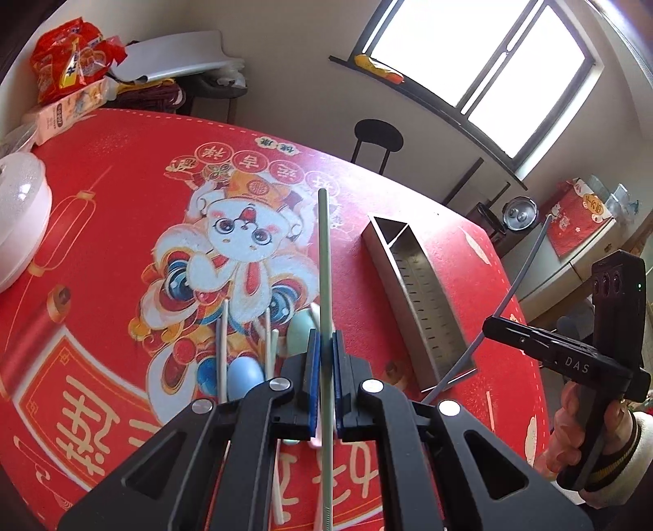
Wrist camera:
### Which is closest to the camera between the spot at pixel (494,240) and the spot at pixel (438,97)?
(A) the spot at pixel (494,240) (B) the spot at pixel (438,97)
B

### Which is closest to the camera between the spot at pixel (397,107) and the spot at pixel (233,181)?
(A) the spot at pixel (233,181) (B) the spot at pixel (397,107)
A

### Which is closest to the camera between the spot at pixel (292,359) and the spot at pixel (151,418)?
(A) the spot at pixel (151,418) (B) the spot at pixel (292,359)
B

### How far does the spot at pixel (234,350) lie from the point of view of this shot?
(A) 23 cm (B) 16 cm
A

